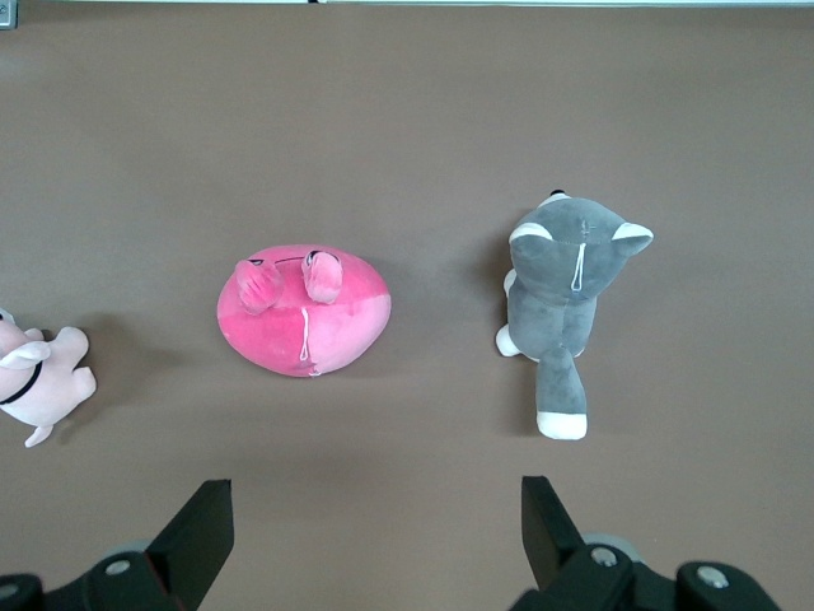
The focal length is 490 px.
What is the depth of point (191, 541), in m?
0.12
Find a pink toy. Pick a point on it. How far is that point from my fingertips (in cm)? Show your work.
Where the fingertips would meet: pixel (377, 486), depth ≈ 16.4 cm
Pink toy: pixel (303, 308), depth ≈ 48.1 cm
Ahead = object depth - fingertip depth = 48.1 - 16.4 = 31.7 cm
Right of the fingertips ≈ -9.3 cm
Down from the fingertips ≈ -5.9 cm
Straight-line distance = sqrt(ahead^2 + right^2 + down^2) = sqrt(31.7^2 + (-9.3)^2 + (-5.9)^2) = 33.6 cm
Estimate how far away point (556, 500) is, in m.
0.13
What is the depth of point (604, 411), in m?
0.63
